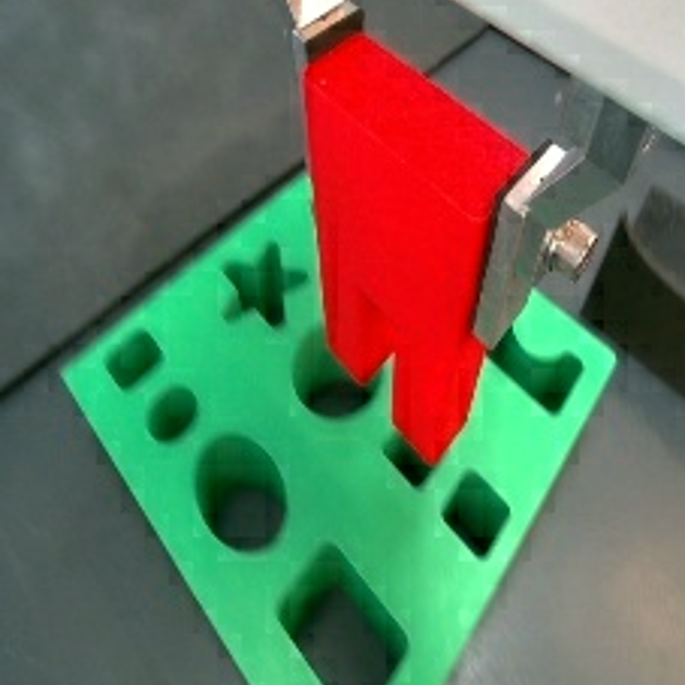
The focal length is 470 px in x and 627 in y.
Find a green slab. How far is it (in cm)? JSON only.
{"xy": [200, 396], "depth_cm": 25.6}
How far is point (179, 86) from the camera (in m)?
0.363
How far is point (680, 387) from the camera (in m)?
0.323
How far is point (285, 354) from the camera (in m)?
0.271
